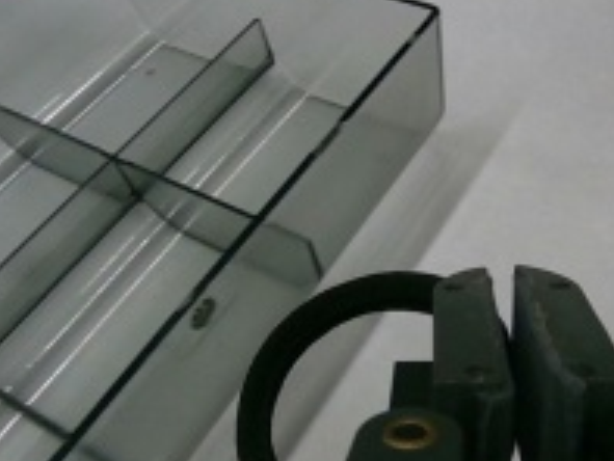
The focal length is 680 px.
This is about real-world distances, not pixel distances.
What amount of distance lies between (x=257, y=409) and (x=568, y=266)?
0.099 meters

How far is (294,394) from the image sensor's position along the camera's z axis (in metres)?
0.160

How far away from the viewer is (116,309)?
0.185 m

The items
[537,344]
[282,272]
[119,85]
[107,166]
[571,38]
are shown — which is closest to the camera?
[537,344]

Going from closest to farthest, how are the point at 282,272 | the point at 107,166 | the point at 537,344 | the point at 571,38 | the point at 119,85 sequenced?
the point at 537,344 < the point at 282,272 < the point at 107,166 < the point at 571,38 < the point at 119,85

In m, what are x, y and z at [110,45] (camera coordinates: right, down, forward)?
(-0.063, -0.061, 0.248)

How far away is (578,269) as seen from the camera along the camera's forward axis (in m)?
0.161

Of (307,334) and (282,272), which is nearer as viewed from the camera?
(307,334)

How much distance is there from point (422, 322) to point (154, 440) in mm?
66

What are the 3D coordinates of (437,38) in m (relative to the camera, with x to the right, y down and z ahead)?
(0.032, -0.047, 0.165)

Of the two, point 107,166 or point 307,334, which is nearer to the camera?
point 307,334

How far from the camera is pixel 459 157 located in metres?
0.192

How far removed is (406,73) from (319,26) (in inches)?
1.67

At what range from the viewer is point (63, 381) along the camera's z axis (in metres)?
0.175

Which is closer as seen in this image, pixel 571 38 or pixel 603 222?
pixel 603 222

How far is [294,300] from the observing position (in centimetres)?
16.4

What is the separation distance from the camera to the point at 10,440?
6.64 inches

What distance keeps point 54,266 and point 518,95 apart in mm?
140

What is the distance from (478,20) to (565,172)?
74 mm

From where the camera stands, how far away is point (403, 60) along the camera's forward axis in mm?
156

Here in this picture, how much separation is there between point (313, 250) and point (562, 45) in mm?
115

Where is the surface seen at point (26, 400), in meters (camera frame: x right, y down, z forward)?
(-0.065, 0.041, 0.174)

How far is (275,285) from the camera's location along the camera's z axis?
15.2 centimetres
